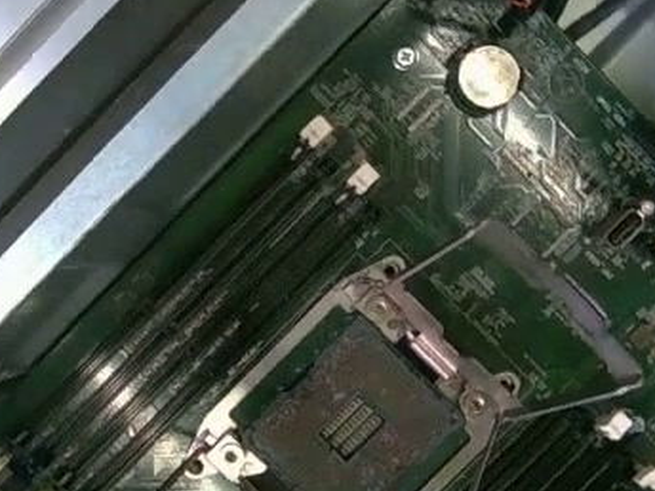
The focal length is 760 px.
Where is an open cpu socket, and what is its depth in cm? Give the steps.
Pixel: (353, 421)
Endpoints: (225, 476), (575, 287)
Apparent span = √((575 - 225)² + (476 - 287)²) = 398 px
Physical span ≈ 13.5 cm
Depth = focal length · physical span / apparent span = 760 · 13.5 / 398 = 25.8 cm
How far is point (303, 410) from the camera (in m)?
0.26
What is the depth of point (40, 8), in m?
0.27
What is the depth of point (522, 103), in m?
0.25
